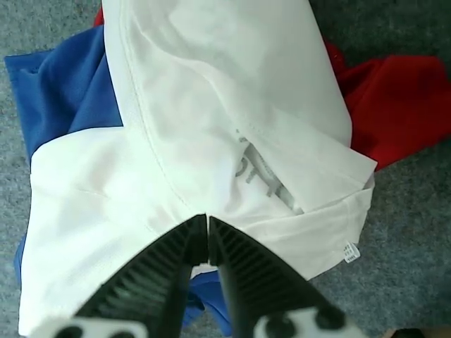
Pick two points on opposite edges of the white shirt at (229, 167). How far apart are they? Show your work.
Physical size ~ 20.8 cm
Edges: (32, 167), (374, 167)
Apparent size = 374 - 32 = 342 px
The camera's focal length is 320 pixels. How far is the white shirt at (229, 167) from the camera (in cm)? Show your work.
Distance from the camera = focal length * physical size / apparent size = 320 * 20.8 / 342 = 19.5 cm
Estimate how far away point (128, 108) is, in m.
0.186
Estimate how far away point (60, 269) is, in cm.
20.2
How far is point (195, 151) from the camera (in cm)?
18.1
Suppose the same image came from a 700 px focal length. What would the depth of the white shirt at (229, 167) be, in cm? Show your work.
Distance from the camera = focal length * physical size / apparent size = 700 * 20.8 / 342 = 42.6 cm
